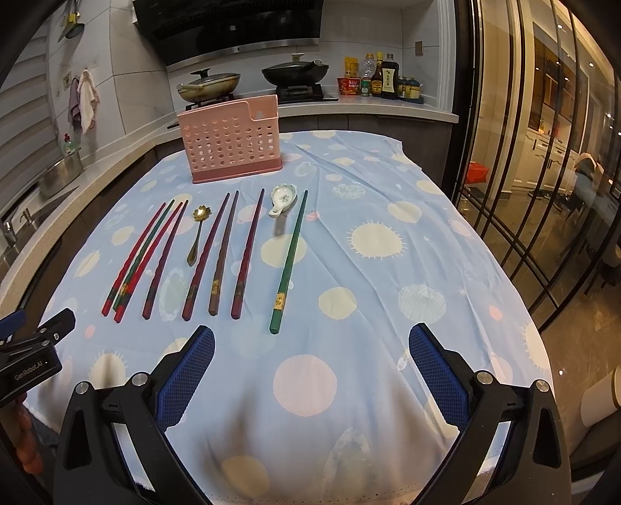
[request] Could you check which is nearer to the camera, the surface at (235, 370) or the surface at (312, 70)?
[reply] surface at (235, 370)
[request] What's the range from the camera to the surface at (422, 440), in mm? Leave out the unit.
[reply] 119
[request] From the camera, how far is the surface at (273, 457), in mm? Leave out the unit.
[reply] 119
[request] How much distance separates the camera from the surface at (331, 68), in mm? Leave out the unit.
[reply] 1080
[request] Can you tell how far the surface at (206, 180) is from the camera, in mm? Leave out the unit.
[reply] 419
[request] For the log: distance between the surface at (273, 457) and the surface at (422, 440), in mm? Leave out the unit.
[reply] 103
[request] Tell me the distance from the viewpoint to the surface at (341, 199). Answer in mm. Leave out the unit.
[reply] 342
